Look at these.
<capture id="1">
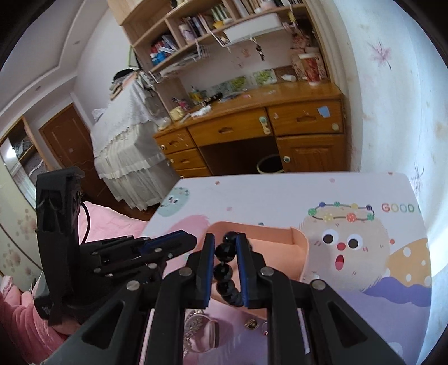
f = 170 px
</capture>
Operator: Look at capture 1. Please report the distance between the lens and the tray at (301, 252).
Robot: 23.7cm
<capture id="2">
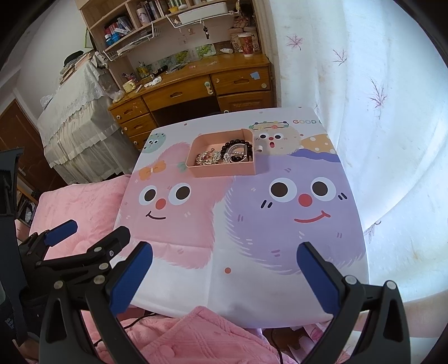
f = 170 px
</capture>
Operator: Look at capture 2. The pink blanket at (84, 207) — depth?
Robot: 73.3cm
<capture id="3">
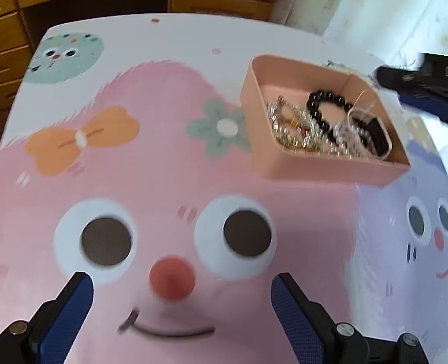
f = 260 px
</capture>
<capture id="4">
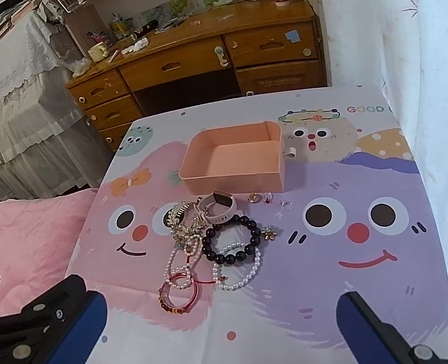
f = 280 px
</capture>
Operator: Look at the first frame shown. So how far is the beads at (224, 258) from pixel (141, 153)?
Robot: 130.7cm
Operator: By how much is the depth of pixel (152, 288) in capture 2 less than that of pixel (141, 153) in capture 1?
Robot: 86.5cm
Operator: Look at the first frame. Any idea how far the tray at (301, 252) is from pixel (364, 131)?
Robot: 34.1cm
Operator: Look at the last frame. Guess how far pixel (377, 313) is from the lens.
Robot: 27.8cm
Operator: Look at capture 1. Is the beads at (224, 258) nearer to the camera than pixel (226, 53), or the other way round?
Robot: the beads at (224, 258)
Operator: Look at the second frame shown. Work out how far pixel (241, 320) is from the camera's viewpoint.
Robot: 26.3cm
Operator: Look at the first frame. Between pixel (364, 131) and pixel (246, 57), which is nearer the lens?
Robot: pixel (364, 131)
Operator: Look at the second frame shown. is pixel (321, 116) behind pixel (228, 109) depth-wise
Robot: no
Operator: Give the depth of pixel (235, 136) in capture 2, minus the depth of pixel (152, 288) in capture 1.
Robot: 42.0cm
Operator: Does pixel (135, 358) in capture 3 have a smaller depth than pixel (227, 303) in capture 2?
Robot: yes
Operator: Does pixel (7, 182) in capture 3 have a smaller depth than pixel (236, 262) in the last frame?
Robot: yes
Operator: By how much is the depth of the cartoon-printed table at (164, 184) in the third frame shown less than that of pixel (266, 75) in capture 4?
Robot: 83.9cm
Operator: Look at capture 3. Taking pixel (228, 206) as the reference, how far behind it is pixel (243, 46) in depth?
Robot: 11.4cm
